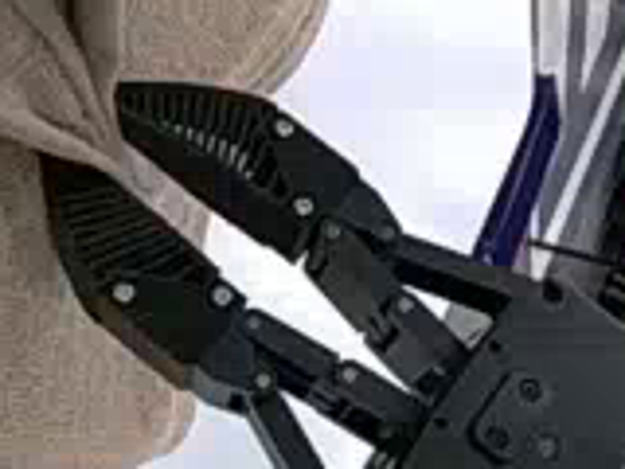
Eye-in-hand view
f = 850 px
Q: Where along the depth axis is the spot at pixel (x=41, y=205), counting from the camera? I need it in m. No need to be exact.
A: Approximately 0.24 m.
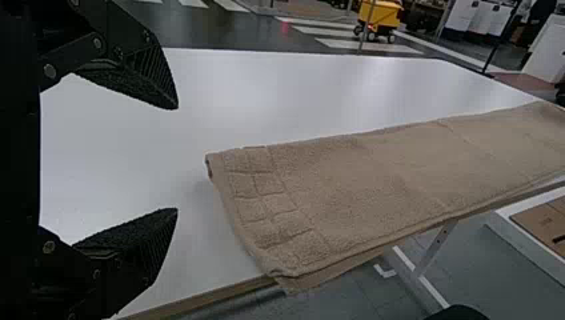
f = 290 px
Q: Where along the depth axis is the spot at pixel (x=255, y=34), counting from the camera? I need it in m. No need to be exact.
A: Approximately 4.61 m.
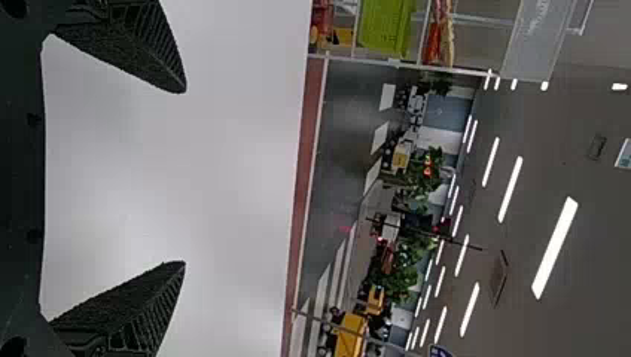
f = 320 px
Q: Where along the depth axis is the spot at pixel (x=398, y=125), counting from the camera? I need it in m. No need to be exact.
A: Approximately 8.87 m.
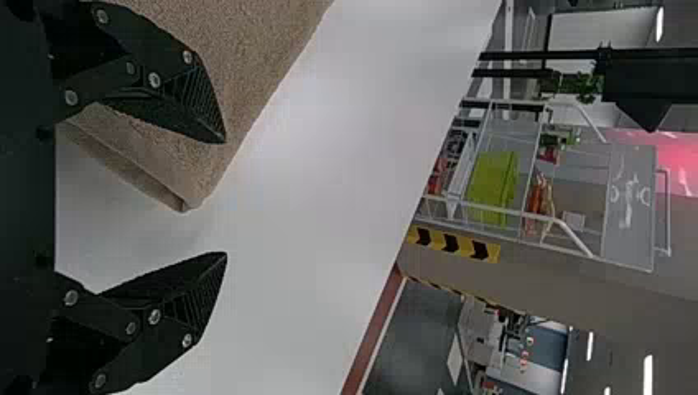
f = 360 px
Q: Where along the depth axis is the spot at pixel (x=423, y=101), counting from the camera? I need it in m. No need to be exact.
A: Approximately 0.60 m.
